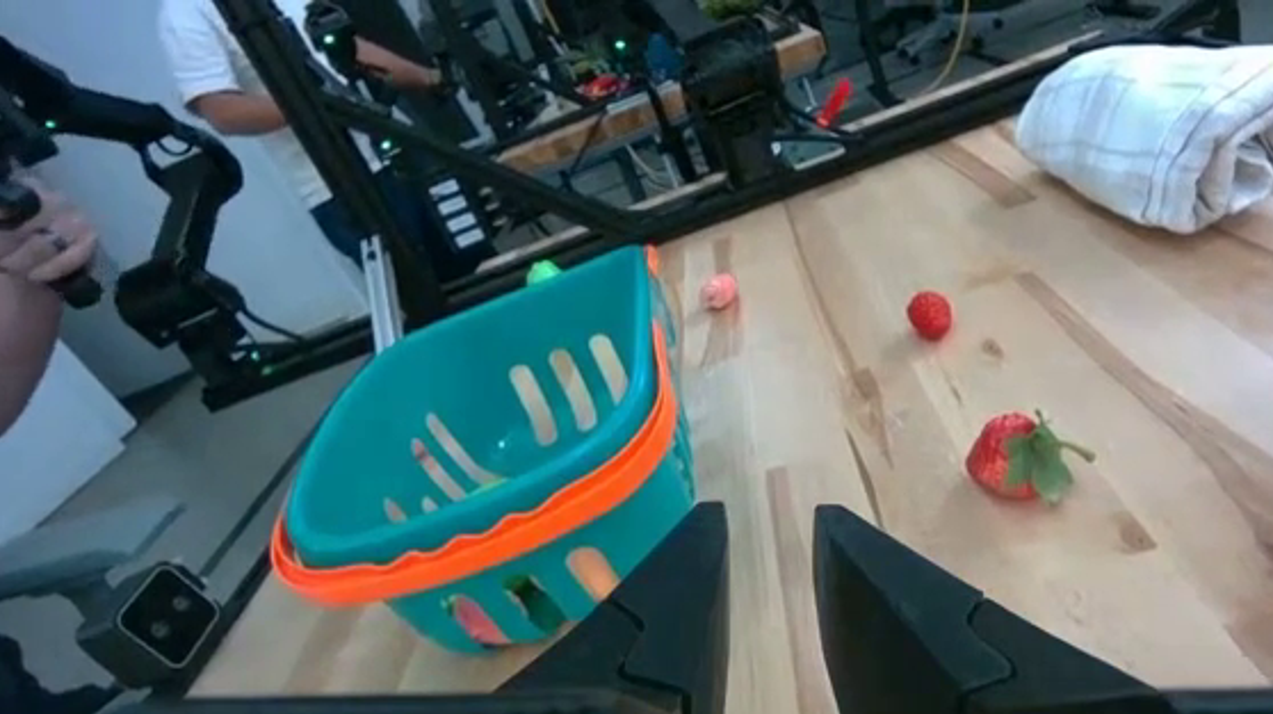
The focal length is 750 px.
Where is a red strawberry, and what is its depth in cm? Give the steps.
Position in the image: (1018, 468)
Edges: (984, 429), (1064, 490)
Span in pixels = sqrt((1064 - 984)**2 + (490 - 429)**2) = 101 px
Physical span ~ 3.7 cm
Distance from the camera = focal length * physical span / span in pixels = 750 * 3.7 / 101 = 27.5 cm
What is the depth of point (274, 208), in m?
3.306
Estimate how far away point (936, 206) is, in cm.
57.0
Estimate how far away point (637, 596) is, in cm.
7.4
